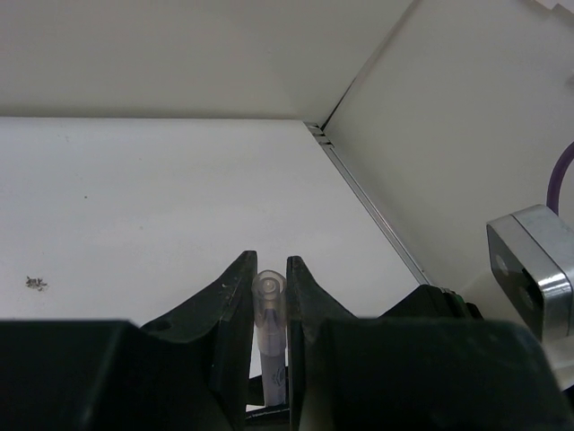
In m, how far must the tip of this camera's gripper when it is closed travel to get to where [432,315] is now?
0.081

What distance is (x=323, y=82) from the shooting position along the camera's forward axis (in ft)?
2.640

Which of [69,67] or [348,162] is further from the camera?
[348,162]

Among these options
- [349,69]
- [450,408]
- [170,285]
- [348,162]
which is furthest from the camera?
[348,162]

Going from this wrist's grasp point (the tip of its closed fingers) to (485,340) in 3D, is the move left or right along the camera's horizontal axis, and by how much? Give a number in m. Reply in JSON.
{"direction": "right", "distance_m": 0.024}

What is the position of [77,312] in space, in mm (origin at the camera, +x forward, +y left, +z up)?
(384, 228, -102)

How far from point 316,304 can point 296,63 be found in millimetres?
706

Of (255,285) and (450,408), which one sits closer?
(450,408)

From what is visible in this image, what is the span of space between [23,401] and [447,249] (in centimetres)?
85.6

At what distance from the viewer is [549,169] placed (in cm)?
62.3

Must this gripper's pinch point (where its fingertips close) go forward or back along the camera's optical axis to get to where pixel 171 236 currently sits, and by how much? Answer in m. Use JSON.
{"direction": "forward", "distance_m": 0.351}

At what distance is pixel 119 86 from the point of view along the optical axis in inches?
21.45

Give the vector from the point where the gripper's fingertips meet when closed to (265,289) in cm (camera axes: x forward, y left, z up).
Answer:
(-2.2, 0.1, -0.8)

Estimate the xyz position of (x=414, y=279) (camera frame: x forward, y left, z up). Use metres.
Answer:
(0.720, -0.270, -0.121)

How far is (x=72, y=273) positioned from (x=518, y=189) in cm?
75.3

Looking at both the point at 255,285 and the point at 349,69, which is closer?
the point at 255,285

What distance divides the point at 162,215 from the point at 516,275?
1.516 ft

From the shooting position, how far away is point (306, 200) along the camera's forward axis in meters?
0.697

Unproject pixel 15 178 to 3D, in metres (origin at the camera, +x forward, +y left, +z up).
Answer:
(0.437, 0.338, 0.054)

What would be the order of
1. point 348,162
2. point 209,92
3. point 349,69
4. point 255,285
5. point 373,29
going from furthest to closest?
point 348,162 → point 349,69 → point 373,29 → point 209,92 → point 255,285

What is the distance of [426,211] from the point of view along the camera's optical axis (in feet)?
2.642

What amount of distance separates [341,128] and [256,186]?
1.271ft

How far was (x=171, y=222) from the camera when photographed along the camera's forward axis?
513mm

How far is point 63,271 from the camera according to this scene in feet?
1.318

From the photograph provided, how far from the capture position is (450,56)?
0.700m

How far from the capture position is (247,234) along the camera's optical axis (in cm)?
57.1

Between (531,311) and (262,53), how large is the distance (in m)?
0.623
